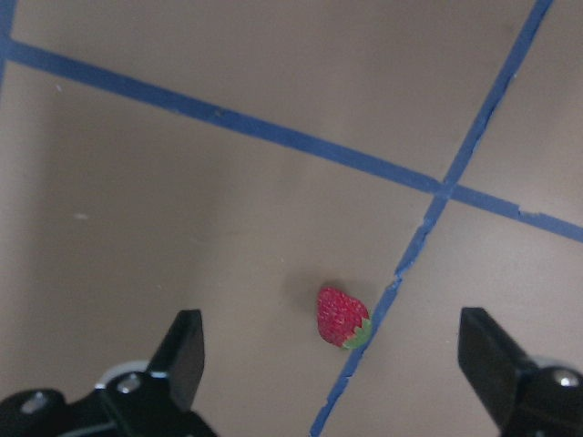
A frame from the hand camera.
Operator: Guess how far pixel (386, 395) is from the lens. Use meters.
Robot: 0.312 m, roughly.
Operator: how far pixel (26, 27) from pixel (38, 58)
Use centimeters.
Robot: Close to 1.3 cm.
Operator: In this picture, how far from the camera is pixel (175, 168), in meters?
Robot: Estimated at 0.219 m.
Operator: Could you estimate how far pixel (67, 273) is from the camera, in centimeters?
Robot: Close to 23.0 cm.
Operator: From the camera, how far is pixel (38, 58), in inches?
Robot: Around 7.5 in.
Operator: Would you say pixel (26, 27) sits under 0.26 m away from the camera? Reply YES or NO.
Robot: YES.
